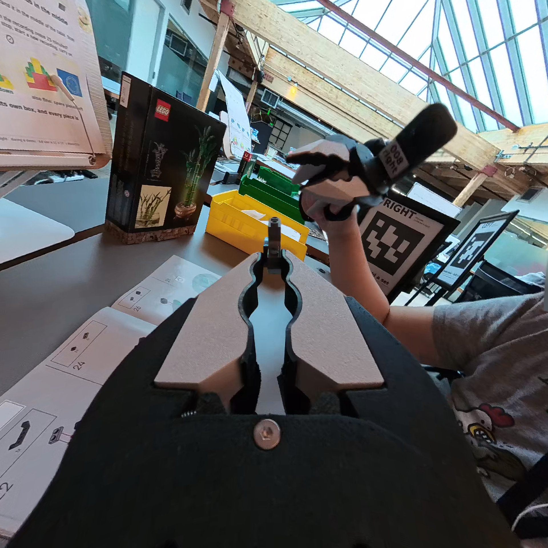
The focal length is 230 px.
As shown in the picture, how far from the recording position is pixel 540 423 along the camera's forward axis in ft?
0.877

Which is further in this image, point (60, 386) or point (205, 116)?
point (205, 116)

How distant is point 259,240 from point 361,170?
0.372 meters

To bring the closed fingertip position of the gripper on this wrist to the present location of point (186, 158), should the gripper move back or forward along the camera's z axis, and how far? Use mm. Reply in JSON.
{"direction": "forward", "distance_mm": 289}

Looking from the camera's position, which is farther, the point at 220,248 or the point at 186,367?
the point at 220,248

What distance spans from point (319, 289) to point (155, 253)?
0.439 m

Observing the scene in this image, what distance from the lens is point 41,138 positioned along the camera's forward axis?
0.272 metres

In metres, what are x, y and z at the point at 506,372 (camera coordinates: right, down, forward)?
(0.316, 0.134, 0.312)

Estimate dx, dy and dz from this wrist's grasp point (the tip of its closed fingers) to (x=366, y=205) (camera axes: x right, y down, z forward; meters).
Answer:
(0.106, -0.064, 0.109)

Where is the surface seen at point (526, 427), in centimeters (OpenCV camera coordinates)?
(30.1, 18.3, 27.4)

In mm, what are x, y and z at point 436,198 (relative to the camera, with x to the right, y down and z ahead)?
(2513, -1163, 3555)

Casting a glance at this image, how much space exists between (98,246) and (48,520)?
452 millimetres

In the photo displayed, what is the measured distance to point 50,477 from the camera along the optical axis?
0.562 feet

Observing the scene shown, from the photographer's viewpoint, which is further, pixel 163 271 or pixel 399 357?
pixel 163 271

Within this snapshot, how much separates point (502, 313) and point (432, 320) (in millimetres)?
89

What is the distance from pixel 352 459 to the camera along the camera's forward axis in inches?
1.82

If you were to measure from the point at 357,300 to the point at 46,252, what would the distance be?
0.503 metres

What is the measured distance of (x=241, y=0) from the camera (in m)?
4.934

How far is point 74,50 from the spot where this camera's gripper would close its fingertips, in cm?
40.5

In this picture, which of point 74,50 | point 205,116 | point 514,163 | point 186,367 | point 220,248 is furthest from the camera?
point 514,163

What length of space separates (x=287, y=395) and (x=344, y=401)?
0.283 meters

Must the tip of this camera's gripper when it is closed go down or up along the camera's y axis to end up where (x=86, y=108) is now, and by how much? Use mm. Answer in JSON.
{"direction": "up", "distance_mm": 222}

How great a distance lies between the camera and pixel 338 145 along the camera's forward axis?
0.866ft

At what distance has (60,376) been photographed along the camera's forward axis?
223mm

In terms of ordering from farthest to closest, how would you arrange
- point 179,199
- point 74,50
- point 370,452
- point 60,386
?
point 179,199 → point 74,50 → point 60,386 → point 370,452

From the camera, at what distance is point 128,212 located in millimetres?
407

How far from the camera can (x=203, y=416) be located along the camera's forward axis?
5.4 centimetres
